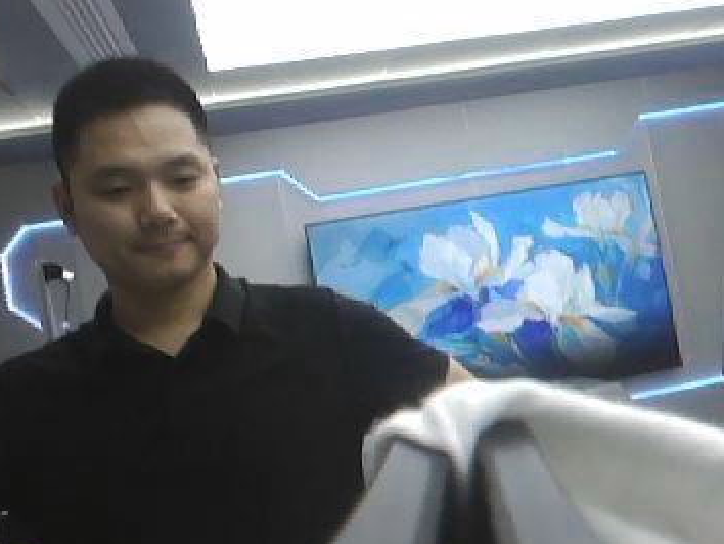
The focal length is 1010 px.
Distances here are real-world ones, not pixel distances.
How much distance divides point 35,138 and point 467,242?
170.6 centimetres

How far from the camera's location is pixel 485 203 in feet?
13.647

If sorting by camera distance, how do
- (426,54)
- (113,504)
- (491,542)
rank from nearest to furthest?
(491,542) → (113,504) → (426,54)

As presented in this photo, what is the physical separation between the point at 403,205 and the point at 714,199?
134.1cm

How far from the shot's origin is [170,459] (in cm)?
96.7

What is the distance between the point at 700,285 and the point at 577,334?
1.911ft

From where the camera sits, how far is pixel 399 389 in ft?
3.357

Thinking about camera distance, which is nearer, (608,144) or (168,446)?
(168,446)

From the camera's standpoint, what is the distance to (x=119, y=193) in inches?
36.79

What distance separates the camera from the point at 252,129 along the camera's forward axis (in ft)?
13.777

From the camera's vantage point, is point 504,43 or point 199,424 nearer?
point 199,424

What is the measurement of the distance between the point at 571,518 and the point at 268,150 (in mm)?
4175

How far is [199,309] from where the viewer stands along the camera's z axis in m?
1.008

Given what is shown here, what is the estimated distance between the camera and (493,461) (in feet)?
0.339

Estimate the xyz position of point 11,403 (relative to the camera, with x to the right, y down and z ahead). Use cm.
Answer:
(-31.9, 12.0, 97.7)

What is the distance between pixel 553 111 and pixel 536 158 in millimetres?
230

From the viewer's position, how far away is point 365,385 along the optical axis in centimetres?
102.6

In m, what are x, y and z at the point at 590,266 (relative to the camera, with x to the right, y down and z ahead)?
(0.943, -0.020, 4.120)

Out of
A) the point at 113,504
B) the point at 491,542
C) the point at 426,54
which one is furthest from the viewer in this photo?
the point at 426,54

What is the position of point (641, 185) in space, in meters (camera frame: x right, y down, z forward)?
(1.185, -0.369, 4.201)

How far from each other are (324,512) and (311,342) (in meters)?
0.164

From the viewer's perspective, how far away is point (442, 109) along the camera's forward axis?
4254mm

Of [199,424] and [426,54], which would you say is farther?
[426,54]
